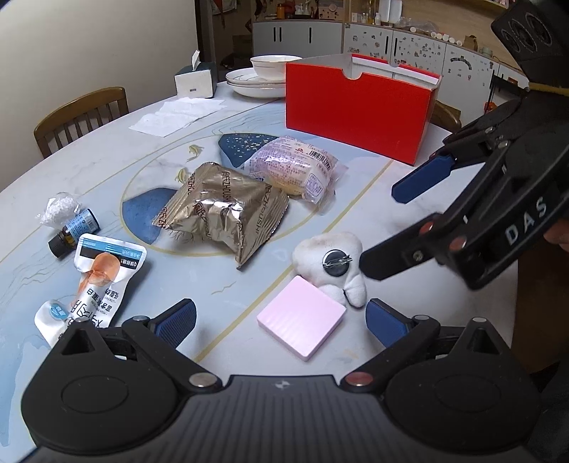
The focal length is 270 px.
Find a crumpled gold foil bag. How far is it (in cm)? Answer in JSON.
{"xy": [222, 210], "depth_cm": 19.4}
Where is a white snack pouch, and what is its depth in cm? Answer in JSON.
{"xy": [94, 285], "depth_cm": 17.2}
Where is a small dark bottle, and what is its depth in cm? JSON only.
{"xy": [73, 232], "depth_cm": 21.2}
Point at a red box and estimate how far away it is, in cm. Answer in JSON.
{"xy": [359, 107], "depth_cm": 31.7}
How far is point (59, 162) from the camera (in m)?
0.382
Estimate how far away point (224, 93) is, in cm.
58.2
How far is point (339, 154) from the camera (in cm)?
34.4
